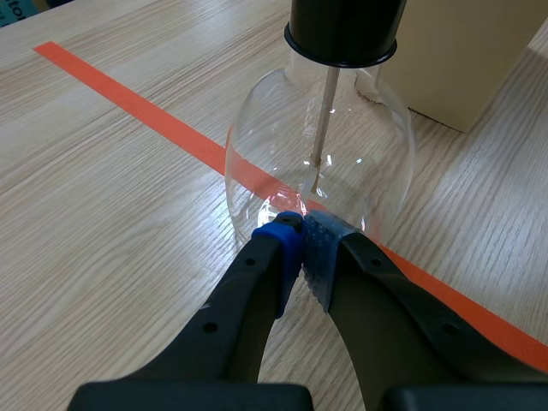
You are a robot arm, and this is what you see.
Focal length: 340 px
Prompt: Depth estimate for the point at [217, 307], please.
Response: I'd estimate 0.07 meters.

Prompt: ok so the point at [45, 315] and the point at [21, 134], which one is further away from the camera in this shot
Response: The point at [21, 134] is deeper.

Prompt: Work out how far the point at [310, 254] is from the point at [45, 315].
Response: Roughly 0.15 meters.

